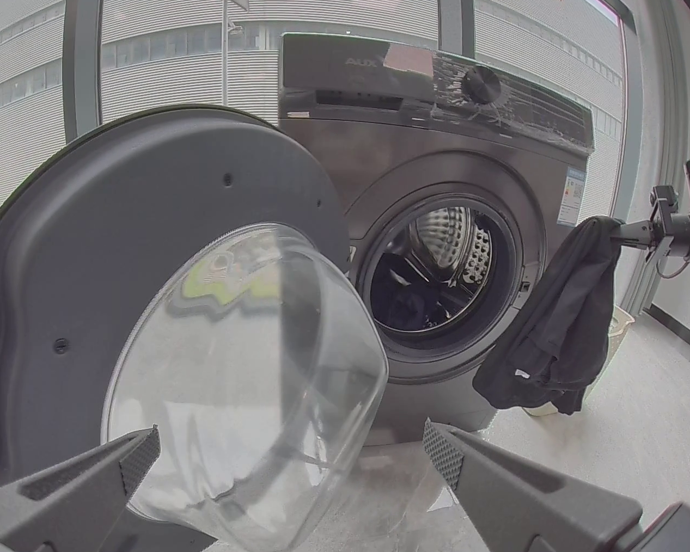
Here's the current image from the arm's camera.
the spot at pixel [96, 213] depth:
0.087 m
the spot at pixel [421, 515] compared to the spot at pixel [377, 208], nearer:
the spot at pixel [377, 208]
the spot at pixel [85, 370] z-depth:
0.093 m
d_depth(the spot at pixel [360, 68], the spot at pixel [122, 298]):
0.223 m
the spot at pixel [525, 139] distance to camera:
0.412 m
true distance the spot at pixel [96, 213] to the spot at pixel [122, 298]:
0.044 m
